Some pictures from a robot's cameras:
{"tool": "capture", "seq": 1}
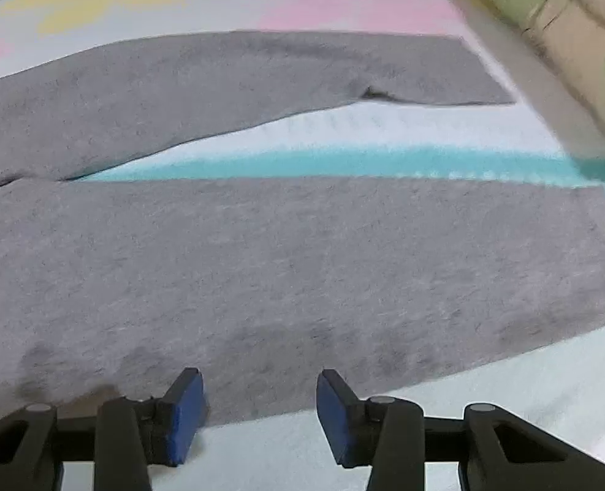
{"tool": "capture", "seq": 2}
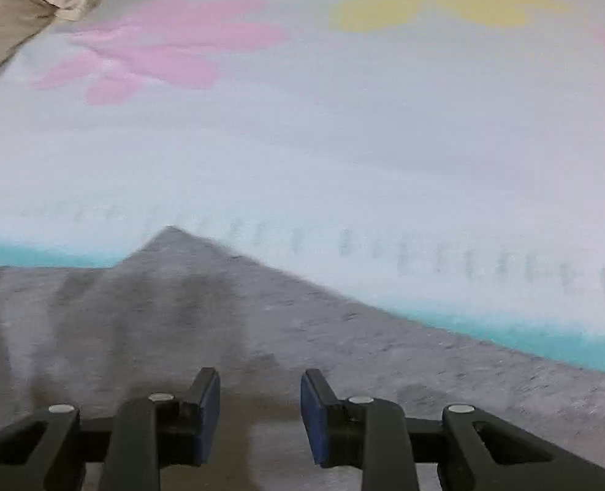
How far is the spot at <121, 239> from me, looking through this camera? 0.342m
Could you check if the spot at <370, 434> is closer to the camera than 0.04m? no
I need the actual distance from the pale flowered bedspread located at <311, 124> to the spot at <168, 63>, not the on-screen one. 0.211m
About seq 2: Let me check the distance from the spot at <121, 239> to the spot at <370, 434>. 0.306m
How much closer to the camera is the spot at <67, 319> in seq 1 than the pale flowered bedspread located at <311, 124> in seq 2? 0.079m
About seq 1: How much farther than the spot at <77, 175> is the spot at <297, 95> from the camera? 0.085m
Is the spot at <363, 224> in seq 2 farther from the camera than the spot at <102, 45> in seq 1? no
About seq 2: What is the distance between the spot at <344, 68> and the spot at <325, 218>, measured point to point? 0.184m
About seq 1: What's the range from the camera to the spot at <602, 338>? 0.338m
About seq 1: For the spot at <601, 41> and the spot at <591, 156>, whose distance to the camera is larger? the spot at <591, 156>
